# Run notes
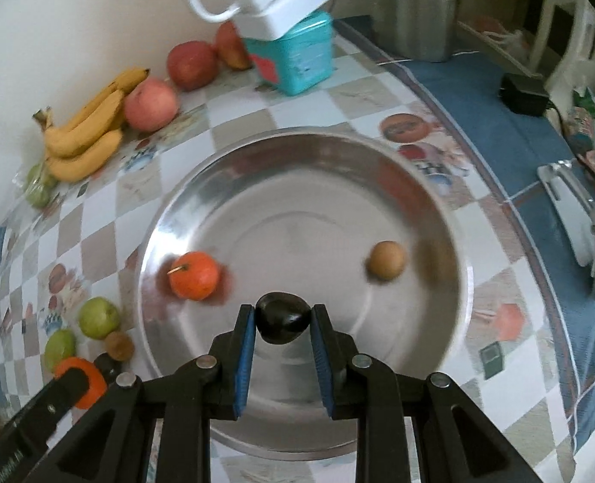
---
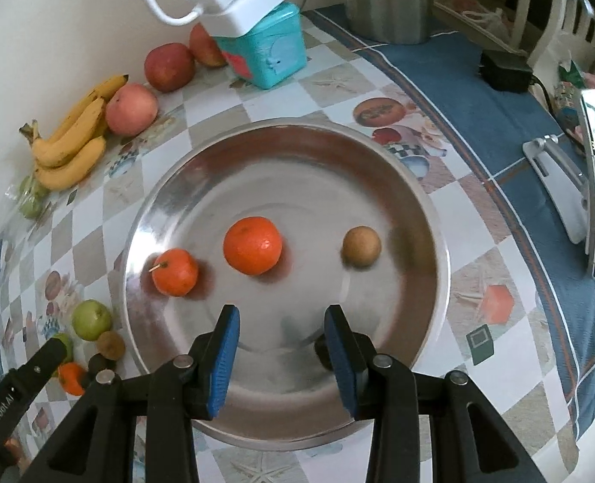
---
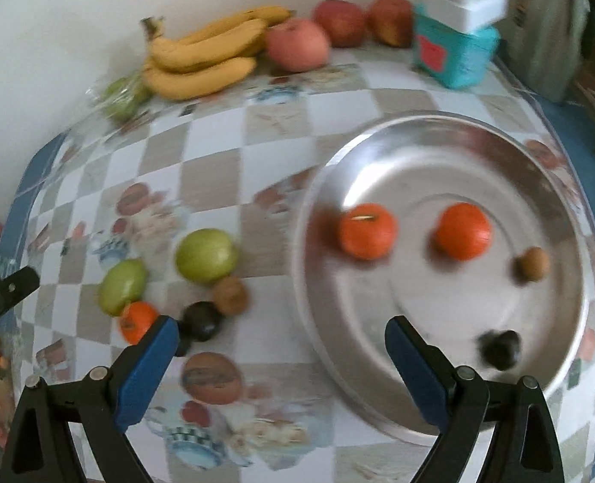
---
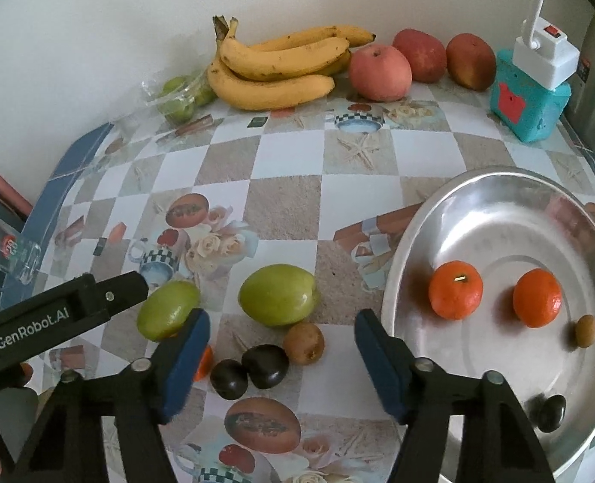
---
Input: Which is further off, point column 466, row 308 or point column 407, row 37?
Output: point column 407, row 37
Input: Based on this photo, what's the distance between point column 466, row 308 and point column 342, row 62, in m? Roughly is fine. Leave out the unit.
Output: 0.28
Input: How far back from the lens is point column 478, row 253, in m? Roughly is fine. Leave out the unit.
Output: 0.16
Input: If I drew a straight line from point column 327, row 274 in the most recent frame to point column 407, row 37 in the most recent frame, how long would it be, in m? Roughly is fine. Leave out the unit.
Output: 0.30
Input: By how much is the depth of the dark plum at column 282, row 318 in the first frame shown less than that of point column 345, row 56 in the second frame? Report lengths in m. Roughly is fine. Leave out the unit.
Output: 0.14
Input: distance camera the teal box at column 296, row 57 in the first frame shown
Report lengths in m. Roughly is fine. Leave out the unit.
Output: 0.21
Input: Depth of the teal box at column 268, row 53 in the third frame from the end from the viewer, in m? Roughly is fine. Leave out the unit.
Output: 0.21
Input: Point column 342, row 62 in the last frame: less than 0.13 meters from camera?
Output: No
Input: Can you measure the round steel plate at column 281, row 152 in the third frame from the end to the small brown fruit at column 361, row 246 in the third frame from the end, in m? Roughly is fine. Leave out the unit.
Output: 0.10
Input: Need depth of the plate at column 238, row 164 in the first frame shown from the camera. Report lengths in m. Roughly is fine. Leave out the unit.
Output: 0.20
